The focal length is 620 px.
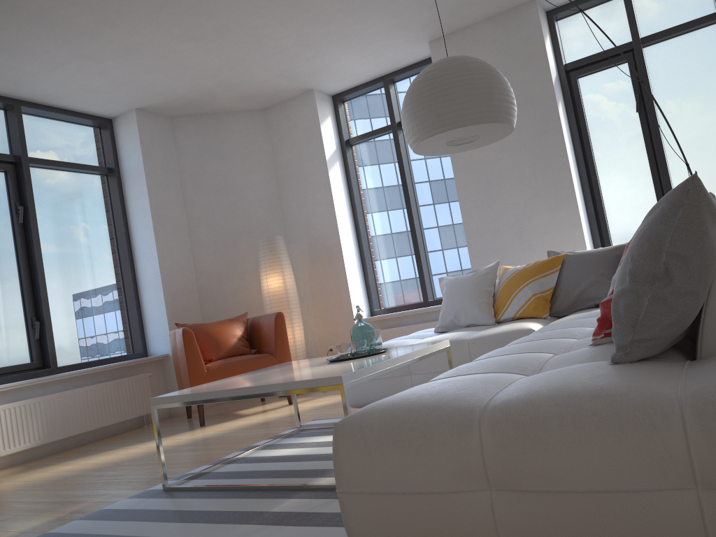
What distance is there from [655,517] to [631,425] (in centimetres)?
18

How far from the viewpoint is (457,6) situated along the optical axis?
16.7 ft

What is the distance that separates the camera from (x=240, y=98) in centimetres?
626

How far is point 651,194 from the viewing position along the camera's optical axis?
523cm

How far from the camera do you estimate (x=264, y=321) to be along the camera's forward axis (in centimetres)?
545

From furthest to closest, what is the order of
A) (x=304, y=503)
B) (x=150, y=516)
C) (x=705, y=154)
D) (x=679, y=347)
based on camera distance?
(x=705, y=154), (x=150, y=516), (x=304, y=503), (x=679, y=347)

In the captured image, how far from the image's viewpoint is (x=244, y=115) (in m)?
6.62

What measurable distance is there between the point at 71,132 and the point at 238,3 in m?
2.46

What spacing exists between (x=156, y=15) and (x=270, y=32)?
0.92 meters

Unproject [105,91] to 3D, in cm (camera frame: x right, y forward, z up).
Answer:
(-225, 553, 158)

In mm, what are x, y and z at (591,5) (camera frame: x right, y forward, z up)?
(2041, 5410, 2291)

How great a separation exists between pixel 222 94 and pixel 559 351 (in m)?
4.79

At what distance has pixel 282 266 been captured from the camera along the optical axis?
6021mm

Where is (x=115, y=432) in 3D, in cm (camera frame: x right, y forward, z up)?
(-209, 534, -141)

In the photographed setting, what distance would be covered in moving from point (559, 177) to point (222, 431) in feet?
11.0

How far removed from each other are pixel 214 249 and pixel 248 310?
0.72 meters

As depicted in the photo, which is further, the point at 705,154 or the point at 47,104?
the point at 47,104

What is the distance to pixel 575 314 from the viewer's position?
3.55 meters

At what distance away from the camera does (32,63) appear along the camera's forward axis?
189 inches

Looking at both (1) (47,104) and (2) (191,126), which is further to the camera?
(2) (191,126)

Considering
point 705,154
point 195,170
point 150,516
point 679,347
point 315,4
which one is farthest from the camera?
point 195,170

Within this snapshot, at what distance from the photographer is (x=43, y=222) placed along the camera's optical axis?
5.49 m
